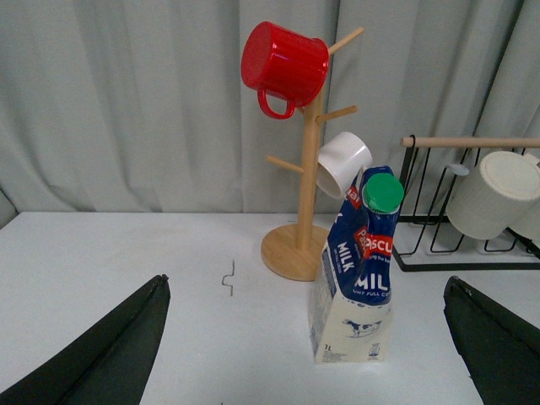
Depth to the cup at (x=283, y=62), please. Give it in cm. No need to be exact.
About 32 centimeters.
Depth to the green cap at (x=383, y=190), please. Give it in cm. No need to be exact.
About 26 centimeters.
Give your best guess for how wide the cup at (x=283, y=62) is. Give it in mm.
About 88 millimeters.
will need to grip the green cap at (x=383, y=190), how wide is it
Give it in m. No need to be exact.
About 0.03 meters.
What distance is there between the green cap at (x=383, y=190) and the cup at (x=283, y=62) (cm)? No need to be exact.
About 16 centimeters.
